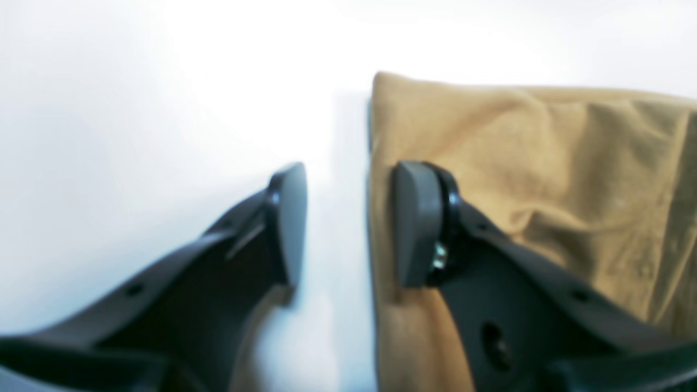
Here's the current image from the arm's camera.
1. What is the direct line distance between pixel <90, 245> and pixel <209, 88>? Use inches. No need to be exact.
3 in
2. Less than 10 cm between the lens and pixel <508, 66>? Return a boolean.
false
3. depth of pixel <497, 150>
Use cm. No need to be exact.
13 cm
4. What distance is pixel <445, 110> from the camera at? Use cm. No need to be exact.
12 cm
